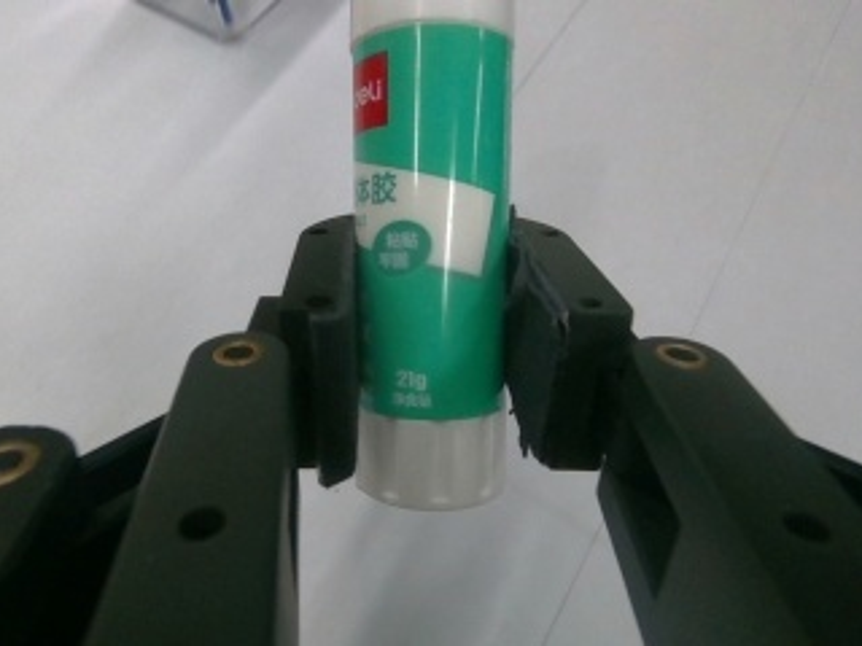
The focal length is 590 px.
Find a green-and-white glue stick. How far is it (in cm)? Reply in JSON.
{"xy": [429, 44], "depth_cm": 8.6}
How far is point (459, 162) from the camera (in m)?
0.09
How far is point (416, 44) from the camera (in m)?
0.09
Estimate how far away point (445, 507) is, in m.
0.10
